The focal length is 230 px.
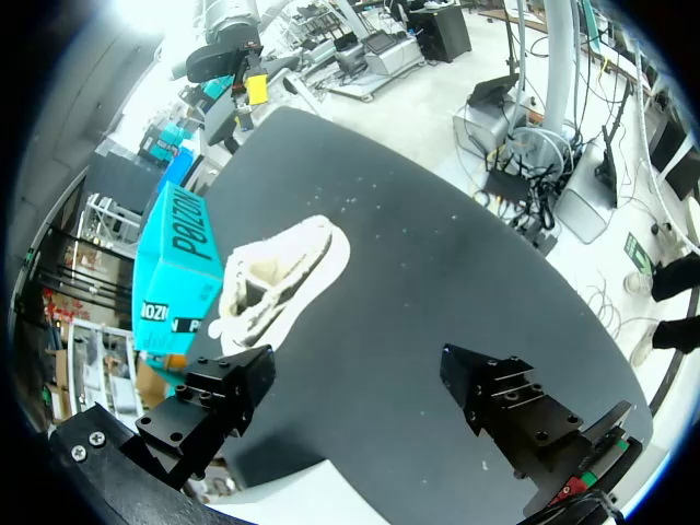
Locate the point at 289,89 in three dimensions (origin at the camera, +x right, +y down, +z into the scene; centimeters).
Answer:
(-40.9, -109.0, 104.6)

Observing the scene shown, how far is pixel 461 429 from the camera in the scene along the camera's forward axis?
18.9cm

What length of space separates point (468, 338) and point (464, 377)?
15.9 cm

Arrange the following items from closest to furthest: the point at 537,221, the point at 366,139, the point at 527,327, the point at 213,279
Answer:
1. the point at 527,327
2. the point at 366,139
3. the point at 213,279
4. the point at 537,221

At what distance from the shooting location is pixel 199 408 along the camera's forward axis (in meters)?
0.049

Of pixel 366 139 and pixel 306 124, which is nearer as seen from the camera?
pixel 366 139

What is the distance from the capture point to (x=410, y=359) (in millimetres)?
239

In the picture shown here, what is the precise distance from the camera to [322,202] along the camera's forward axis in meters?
0.358

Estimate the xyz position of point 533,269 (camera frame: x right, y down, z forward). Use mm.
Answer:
(195, 1, 202)

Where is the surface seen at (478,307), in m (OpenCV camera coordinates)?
(0.130, 0.042, 0.221)

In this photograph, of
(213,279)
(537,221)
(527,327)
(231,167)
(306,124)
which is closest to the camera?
(527,327)

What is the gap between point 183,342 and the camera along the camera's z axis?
0.436 metres

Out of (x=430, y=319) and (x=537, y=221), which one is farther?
(x=537, y=221)

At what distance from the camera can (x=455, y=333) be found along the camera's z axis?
0.225 meters

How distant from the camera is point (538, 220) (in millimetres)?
704

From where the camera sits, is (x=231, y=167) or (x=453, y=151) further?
(x=453, y=151)

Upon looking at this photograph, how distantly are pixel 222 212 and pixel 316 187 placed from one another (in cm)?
31.8

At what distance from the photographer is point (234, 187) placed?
1.732 feet

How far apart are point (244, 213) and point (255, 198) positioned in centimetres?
4.2

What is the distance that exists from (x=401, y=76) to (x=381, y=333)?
2.085m

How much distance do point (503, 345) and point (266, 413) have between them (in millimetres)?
359

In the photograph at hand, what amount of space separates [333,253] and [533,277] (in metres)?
0.239

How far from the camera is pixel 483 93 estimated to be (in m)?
0.626
